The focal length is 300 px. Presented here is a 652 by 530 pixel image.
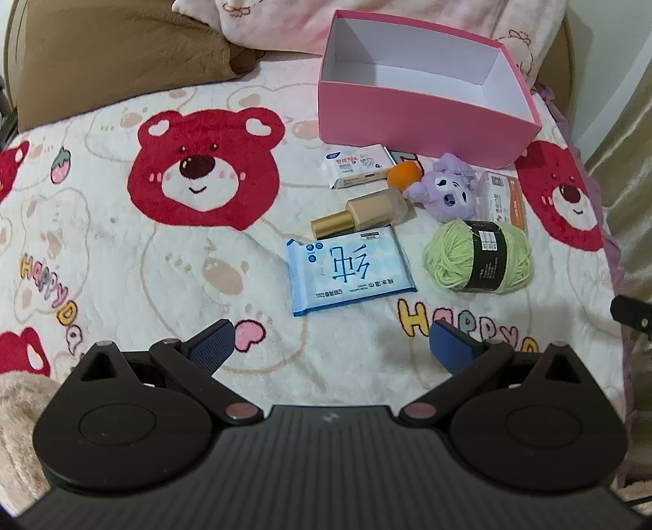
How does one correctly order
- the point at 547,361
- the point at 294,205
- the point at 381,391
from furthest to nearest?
1. the point at 294,205
2. the point at 381,391
3. the point at 547,361

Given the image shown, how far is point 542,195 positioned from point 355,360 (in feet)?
1.23

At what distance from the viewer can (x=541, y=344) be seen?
0.987 feet

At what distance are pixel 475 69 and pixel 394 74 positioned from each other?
14.7cm

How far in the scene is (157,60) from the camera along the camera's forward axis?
353 millimetres

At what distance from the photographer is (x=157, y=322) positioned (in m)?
0.29

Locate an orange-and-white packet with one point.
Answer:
(503,198)

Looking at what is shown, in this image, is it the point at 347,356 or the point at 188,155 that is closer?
the point at 347,356

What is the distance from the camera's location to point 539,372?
0.07 meters

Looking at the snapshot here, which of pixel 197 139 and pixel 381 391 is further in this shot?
pixel 197 139

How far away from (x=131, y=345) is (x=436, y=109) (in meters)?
0.43

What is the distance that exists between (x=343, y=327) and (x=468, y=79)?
46.2 cm

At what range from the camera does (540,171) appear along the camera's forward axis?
393mm

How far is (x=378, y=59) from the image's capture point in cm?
42.3

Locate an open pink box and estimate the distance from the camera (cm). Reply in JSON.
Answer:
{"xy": [424, 122], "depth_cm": 32.2}

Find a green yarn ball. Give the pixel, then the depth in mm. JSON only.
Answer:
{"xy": [479, 257], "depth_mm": 280}

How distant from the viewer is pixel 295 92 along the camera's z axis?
410mm

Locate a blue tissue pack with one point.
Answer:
(348,271)

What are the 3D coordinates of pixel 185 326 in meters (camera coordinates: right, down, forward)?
(-0.154, 0.074, 0.298)

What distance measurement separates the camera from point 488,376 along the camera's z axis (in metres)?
0.07

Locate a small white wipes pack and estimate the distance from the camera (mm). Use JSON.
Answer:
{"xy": [356, 165], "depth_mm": 354}

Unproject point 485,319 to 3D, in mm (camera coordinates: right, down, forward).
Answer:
(180, 70, 313)

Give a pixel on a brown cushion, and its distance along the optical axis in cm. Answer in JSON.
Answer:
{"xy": [122, 57], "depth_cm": 32.3}
